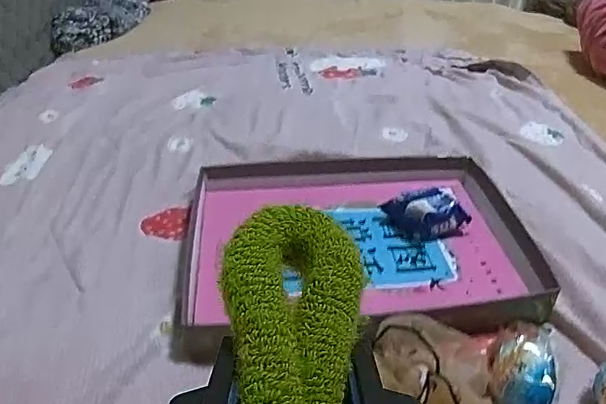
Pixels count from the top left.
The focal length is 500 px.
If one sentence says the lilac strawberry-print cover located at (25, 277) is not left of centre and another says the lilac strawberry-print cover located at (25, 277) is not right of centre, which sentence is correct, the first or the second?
the second
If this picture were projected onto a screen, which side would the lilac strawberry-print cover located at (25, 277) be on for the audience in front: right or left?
left
